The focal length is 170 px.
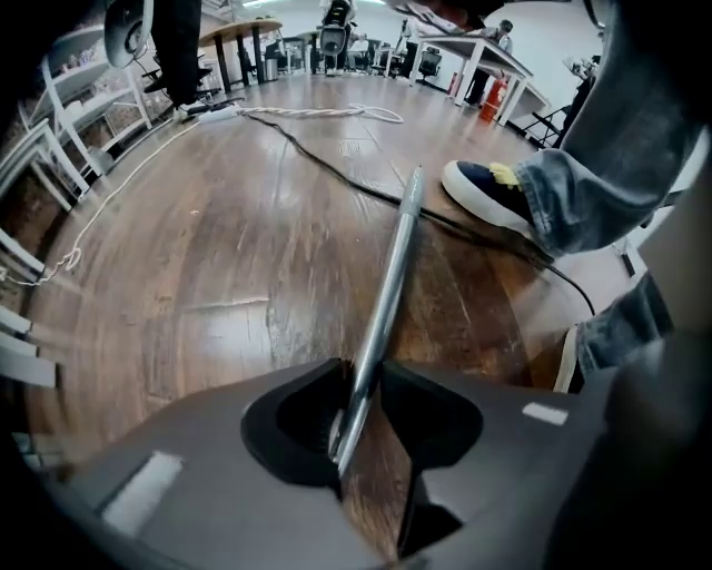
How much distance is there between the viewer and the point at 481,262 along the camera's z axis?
165 millimetres

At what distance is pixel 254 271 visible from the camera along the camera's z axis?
14.4cm

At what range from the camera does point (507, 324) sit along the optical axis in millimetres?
136

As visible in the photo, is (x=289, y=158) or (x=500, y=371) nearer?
(x=500, y=371)

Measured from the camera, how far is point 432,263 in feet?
0.52

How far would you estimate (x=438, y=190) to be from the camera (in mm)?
216

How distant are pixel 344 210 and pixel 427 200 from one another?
0.11 metres

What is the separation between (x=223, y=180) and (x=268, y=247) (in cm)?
17.7

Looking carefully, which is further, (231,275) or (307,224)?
(307,224)

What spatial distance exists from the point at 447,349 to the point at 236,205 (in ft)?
0.93

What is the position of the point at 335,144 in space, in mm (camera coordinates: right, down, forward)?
(-42, -260, 260)

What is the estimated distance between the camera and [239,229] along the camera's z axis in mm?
162

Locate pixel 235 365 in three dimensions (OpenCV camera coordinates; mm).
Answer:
(-99, 67, 110)

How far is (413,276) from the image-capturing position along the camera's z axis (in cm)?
15.2

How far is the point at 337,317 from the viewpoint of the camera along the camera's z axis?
0.13 meters

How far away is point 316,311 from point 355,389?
0.219ft

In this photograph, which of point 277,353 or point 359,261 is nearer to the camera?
point 277,353

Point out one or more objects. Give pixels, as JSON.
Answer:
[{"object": "handle", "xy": [395, 268]}]
